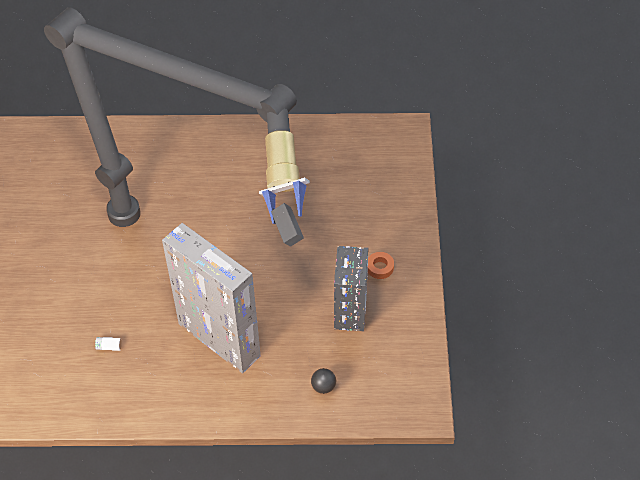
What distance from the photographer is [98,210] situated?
270.0cm

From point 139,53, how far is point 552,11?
2.437m

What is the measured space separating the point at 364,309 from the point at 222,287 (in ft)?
1.150

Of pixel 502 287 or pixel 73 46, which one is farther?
pixel 502 287

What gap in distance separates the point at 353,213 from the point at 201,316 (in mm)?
483

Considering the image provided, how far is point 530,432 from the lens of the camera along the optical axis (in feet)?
10.882

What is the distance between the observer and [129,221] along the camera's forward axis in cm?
265.6

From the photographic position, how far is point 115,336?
2.497 metres

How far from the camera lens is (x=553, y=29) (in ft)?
14.048

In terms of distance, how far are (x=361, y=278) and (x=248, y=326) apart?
0.245 meters

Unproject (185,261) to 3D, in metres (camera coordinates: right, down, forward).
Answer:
(-0.257, 0.041, 2.260)

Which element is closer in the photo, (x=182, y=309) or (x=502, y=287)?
(x=182, y=309)

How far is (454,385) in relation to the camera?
3.409 metres

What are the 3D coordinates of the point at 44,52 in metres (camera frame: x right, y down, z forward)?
(-0.988, -0.672, 4.242)

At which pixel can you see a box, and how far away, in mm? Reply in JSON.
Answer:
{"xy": [287, 224], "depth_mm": 2240}

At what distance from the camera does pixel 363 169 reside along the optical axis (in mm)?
2763

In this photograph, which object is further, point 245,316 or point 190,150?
point 190,150

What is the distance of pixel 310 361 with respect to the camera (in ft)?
8.054
